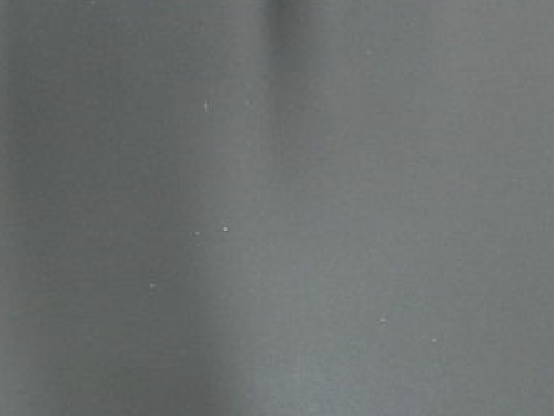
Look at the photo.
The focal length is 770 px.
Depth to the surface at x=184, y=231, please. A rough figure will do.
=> roughly 0.35 metres
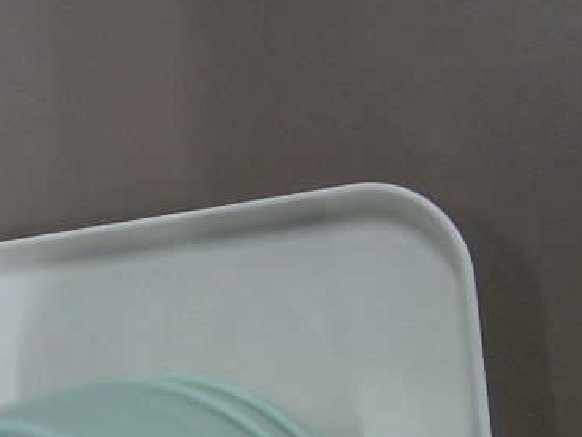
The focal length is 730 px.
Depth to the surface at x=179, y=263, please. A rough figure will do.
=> roughly 0.28 metres
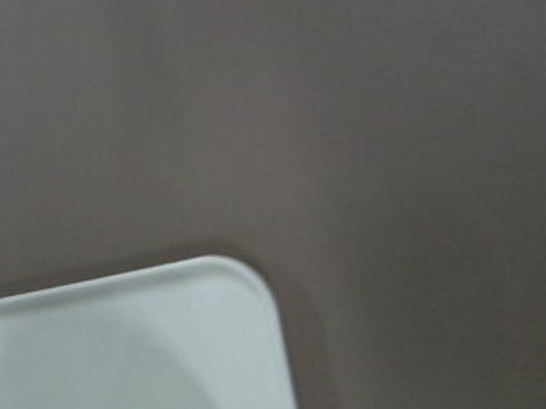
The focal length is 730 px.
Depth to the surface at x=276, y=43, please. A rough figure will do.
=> roughly 0.36 metres
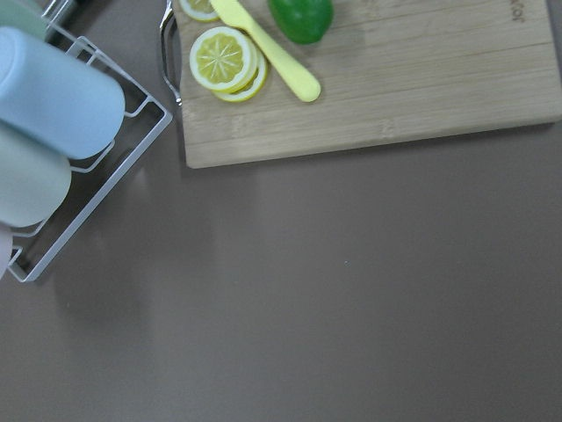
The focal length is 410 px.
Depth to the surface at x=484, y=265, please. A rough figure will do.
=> roughly 0.35 metres
